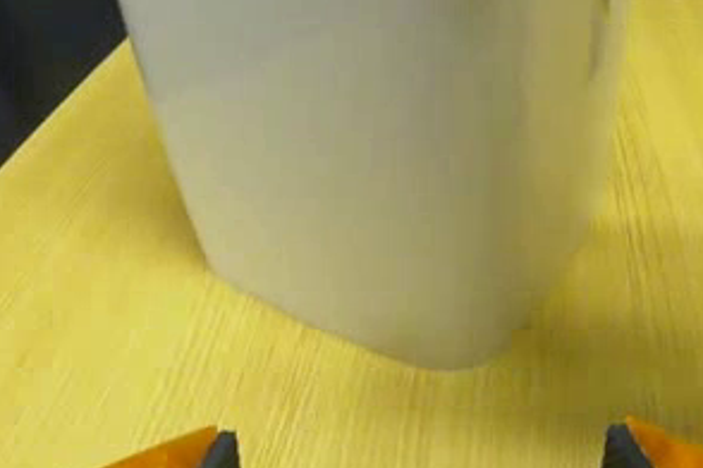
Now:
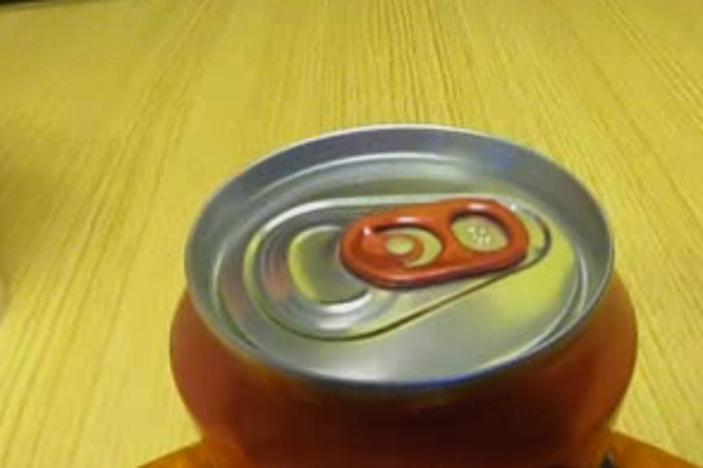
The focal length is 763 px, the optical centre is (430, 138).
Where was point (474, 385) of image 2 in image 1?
out of view
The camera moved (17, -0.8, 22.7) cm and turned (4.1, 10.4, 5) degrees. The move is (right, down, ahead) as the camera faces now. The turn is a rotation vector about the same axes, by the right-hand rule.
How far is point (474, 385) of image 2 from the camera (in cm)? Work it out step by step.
Match in image 1: out of view, so can't triangulate
Depth ≈ 7.7 cm
